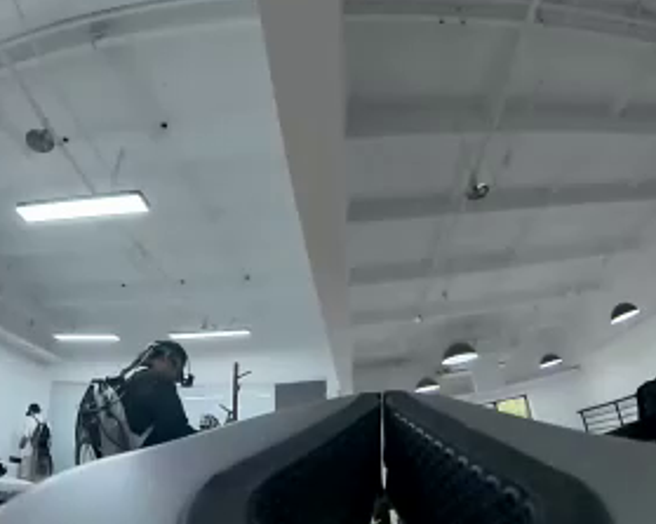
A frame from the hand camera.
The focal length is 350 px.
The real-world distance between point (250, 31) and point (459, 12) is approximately 1.50 metres.
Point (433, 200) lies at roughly 4.20 metres from the camera.
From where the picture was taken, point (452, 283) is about 5.88 metres away.
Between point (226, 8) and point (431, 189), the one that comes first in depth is point (226, 8).
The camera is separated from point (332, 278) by 2.29 metres.
